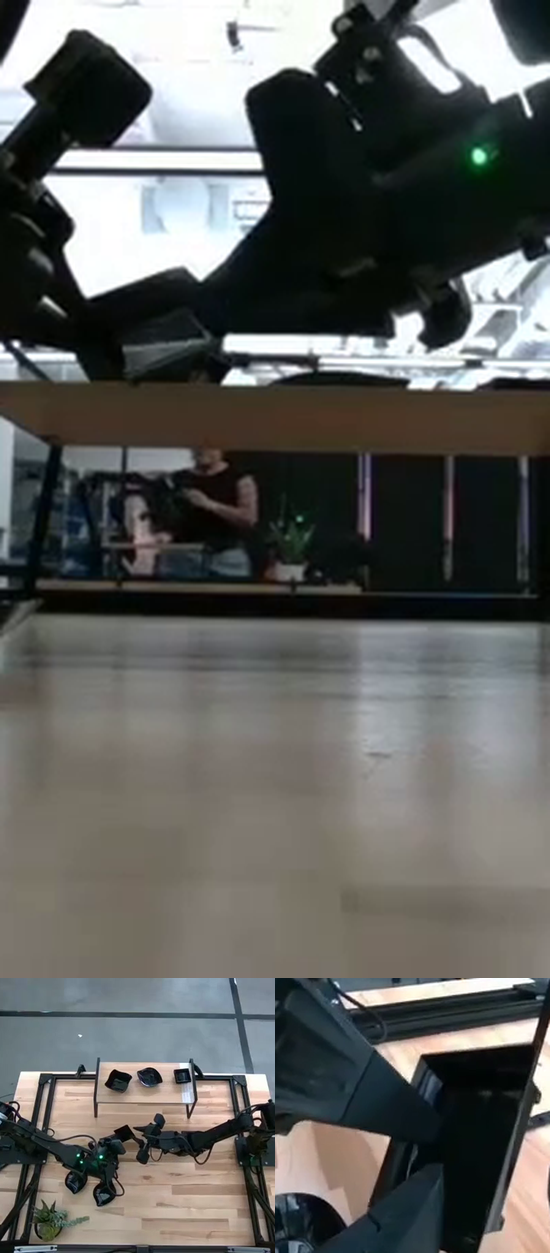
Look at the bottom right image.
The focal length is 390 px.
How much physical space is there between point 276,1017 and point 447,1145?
2.77 inches

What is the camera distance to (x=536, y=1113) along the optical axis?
0.374 m

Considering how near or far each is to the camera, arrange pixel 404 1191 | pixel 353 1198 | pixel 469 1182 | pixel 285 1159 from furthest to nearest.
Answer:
pixel 285 1159
pixel 353 1198
pixel 469 1182
pixel 404 1191

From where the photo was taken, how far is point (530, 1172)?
0.314 meters

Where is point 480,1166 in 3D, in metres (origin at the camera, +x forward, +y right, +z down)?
(0.123, 0.022, 0.016)

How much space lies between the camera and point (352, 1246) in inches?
2.50

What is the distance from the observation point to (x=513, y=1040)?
0.500 metres

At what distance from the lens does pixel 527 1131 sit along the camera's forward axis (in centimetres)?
35.4

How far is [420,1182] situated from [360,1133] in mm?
277

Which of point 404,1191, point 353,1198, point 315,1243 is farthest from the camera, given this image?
point 353,1198

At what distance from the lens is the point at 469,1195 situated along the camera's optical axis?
12.0 cm

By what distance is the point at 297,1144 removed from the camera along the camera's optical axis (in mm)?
356

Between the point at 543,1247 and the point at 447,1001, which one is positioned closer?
the point at 543,1247

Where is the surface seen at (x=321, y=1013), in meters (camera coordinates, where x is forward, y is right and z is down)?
(0.136, -0.030, -0.034)

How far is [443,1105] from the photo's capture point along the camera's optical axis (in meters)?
0.150

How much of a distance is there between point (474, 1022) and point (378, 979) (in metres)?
2.991

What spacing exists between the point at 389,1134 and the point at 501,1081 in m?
0.045

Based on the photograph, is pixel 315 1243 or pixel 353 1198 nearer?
pixel 315 1243

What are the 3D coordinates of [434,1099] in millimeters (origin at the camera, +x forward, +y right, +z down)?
(153, 9, -6)

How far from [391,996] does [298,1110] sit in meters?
0.530

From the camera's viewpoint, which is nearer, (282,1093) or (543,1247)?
(282,1093)

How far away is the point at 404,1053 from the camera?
48.1cm
